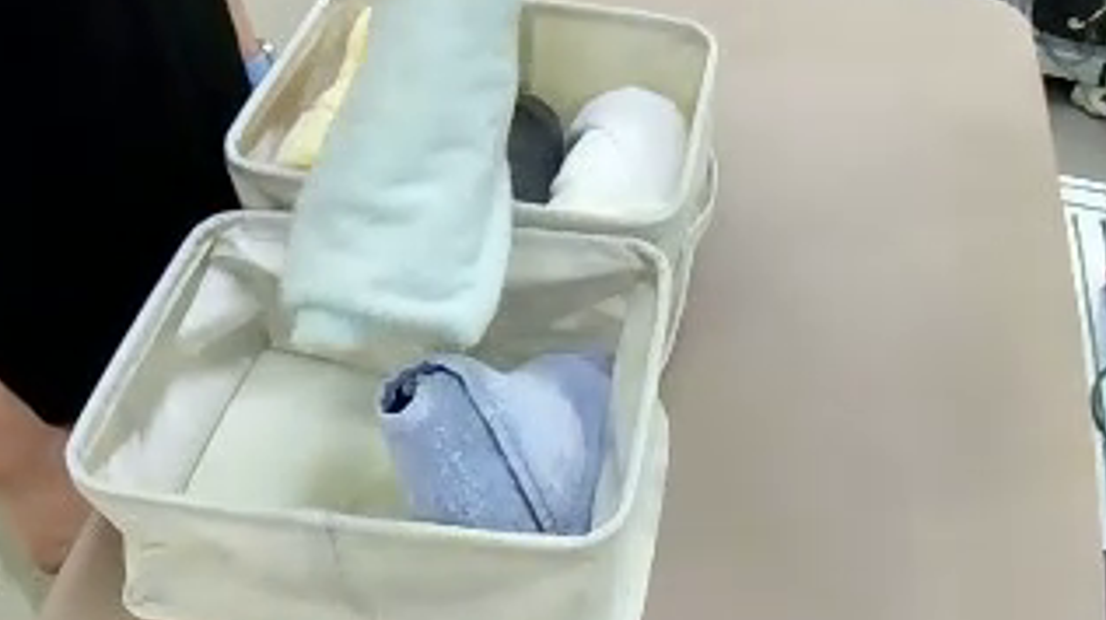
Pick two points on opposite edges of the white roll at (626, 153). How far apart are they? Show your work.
Actual span ≈ 7.2 cm
Opposite edges: (573, 148), (685, 159)
Apparent span = √((685 − 573)² + (159 − 148)²) = 113 px
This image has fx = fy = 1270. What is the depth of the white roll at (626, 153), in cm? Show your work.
Distance = focal length × actual span / apparent span = 1270 × 7.2 / 113 = 80.9 cm
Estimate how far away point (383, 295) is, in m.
0.520
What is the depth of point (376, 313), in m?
0.522
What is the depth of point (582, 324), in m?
0.733
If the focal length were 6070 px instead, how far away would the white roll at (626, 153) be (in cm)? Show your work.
Distance = focal length × actual span / apparent span = 6070 × 7.2 / 113 = 386.8 cm
